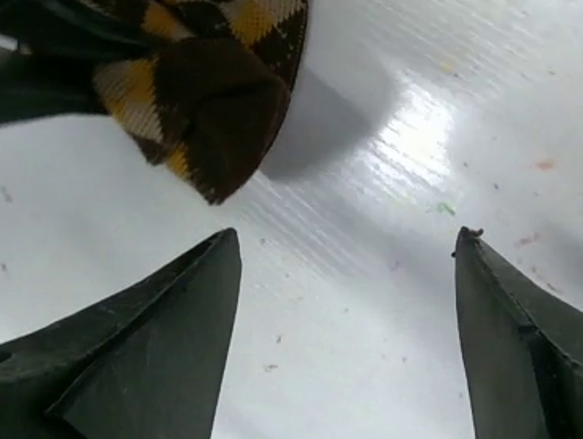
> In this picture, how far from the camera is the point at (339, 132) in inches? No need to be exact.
roughly 9 inches
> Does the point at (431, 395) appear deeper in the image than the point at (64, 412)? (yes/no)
yes
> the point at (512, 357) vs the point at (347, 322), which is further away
the point at (347, 322)
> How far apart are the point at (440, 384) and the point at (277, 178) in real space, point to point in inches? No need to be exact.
roughly 4 inches
